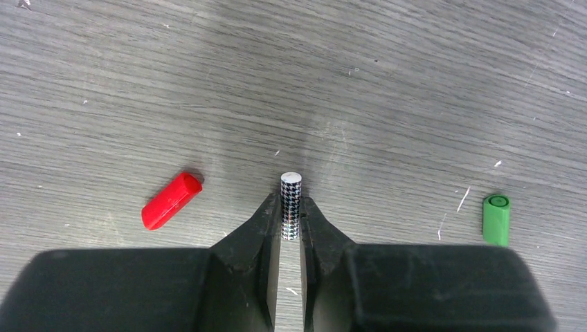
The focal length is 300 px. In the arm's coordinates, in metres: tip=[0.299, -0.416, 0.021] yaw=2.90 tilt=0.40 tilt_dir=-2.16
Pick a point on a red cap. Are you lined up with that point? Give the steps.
Red cap: at (184, 187)
Spot straight below the gripper: (288, 203)
Offset right in the picture ≈ -0.047 m
Offset up in the picture ≈ 0.017 m
Picture right, in the arm's axes = (cos(yaw), sin(yaw)) = (cos(2.90), sin(2.90)) = (-0.971, 0.239)
Picture up, in the arm's axes = (-sin(yaw), cos(yaw)) = (-0.239, -0.971)
Move = offset right × picture right + offset up × picture up = -0.047 × (-0.971, 0.239) + 0.017 × (-0.239, -0.971) = (0.042, -0.028) m
Goal = tip + move = (0.299, -0.416) + (0.042, -0.028) = (0.341, -0.444) m
Distance to move = √(0.042² + (-0.028)²) = 0.050 m
Lined up (within 0.02 m)? 0.050 ≥ 0.02, so no
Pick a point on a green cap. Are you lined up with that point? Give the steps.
Green cap: at (495, 204)
Spot straight below the gripper: (288, 203)
Offset right in the picture ≈ 0.110 m
Offset up in the picture ≈ -0.006 m
Picture right, in the arm's axes = (cos(yaw), sin(yaw)) = (cos(2.90), sin(2.90)) = (-0.971, 0.239)
Picture up, in the arm's axes = (-sin(yaw), cos(yaw)) = (-0.239, -0.971)
Move = offset right × picture right + offset up × picture up = 0.110 × (-0.971, 0.239) + (-0.006) × (-0.239, -0.971) = (-0.105, 0.032) m
Goal = tip + move = (0.299, -0.416) + (-0.105, 0.032) = (0.194, -0.384) m
Distance to move = √((-0.105)² + 0.032²) = 0.110 m
Lined up (within 0.02 m)? 0.110 ≥ 0.02, so no
